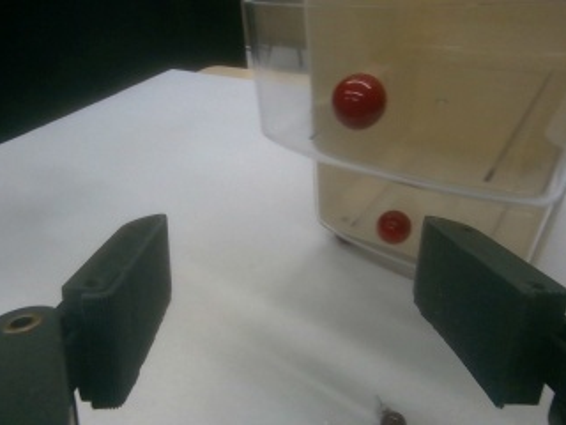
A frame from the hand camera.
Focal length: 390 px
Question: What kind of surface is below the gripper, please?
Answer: It is a plain white surface that looks like a tabletop.

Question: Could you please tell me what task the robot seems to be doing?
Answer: The gripper seems to be working near a small set of drawers, perhaps to open or close one.

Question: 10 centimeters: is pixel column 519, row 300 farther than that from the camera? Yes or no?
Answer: no

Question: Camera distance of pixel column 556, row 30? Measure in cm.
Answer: approximately 10.0 centimeters

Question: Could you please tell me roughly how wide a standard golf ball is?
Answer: About 4.3 centimetres

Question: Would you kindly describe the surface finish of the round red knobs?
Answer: Smooth and glossy

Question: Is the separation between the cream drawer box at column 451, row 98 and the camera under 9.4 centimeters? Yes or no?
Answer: no

